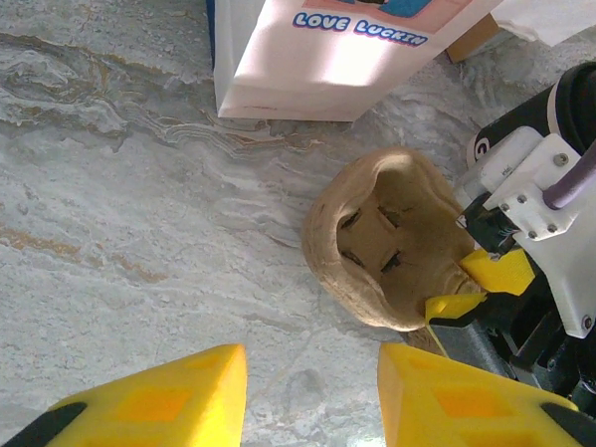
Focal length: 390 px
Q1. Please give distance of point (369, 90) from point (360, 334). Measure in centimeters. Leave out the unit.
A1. 18.0

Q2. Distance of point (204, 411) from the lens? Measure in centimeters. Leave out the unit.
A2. 6.2

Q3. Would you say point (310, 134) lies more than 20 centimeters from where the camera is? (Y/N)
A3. Y.

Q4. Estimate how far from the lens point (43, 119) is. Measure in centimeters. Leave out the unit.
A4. 24.6

